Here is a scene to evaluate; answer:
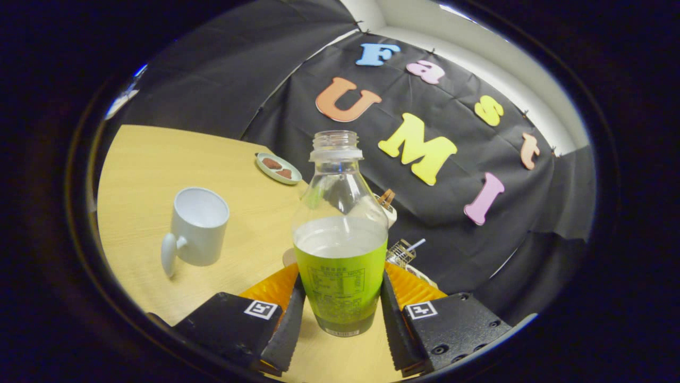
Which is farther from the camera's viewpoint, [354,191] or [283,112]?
[283,112]

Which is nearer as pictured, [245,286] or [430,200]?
[245,286]

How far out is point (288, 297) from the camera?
85 mm

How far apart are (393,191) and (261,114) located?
0.96 metres

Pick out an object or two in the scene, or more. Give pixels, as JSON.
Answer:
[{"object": "small pale saucer", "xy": [278, 168]}, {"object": "white mug", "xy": [196, 229]}, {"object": "clear plastic bottle", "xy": [340, 234]}, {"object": "light wooden counter", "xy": [159, 159]}]

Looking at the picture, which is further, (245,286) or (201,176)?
(201,176)

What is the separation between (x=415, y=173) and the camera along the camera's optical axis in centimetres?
74.8

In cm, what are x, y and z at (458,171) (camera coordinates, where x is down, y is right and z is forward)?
(-13.1, 55.3, 69.5)

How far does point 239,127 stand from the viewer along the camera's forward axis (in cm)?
86.1

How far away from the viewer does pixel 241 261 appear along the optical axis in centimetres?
23.6

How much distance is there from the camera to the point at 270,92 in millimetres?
825

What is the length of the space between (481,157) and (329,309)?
0.96 meters

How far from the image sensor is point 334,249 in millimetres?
90

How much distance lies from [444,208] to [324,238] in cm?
78.2

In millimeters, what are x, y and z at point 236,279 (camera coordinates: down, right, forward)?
(153, -172, 198)

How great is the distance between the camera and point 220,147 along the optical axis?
552mm

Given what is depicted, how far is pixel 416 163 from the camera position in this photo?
0.75 metres

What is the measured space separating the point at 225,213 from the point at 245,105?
0.98m
